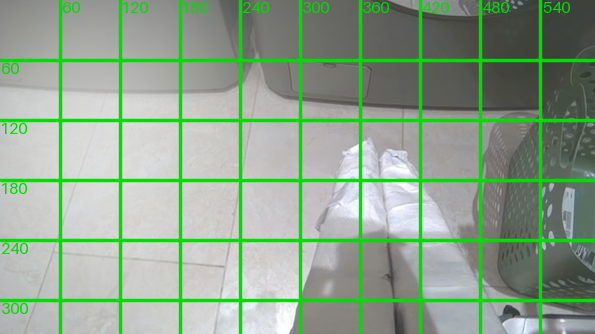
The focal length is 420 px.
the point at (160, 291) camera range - 33.1 inches
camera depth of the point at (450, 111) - 37.9 inches
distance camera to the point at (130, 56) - 35.2 inches
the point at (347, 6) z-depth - 27.4 inches
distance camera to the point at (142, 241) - 34.8 inches
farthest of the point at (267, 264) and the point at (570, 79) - The point at (267, 264)
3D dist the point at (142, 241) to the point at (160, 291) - 4.4 inches
